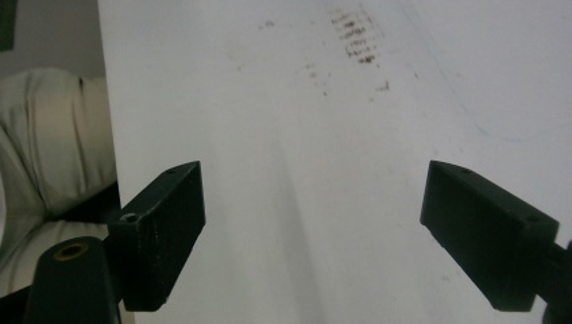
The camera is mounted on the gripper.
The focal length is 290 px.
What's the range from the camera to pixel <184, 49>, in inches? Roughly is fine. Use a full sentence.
Pixel <184, 49> lies at roughly 11 in from the camera.

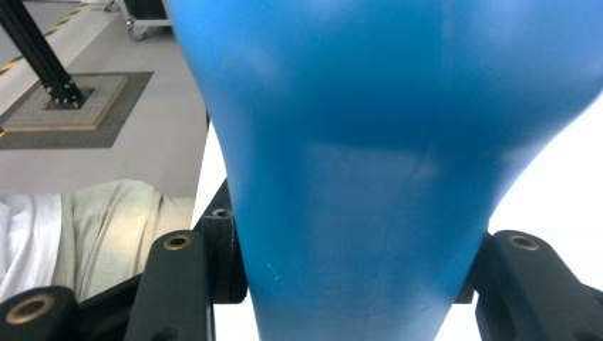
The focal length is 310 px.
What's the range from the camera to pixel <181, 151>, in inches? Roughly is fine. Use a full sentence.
Pixel <181, 151> lies at roughly 50 in from the camera.

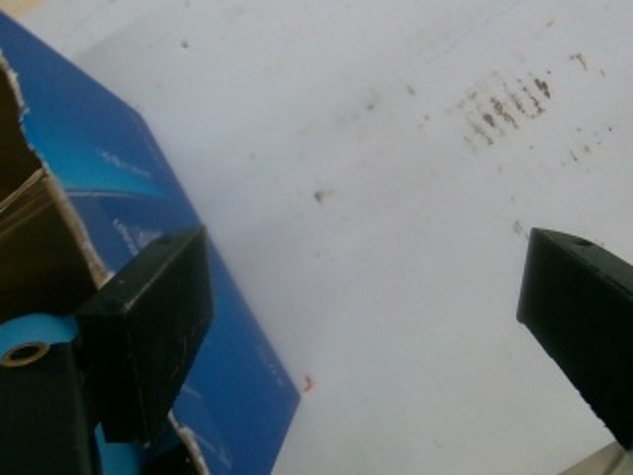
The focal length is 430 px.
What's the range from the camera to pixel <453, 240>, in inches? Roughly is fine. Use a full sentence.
Pixel <453, 240> lies at roughly 12 in from the camera.

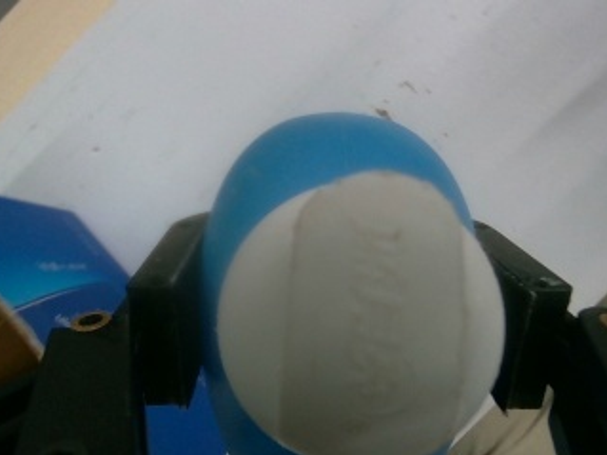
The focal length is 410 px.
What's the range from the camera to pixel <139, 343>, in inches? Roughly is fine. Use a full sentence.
Pixel <139, 343> lies at roughly 3 in from the camera.

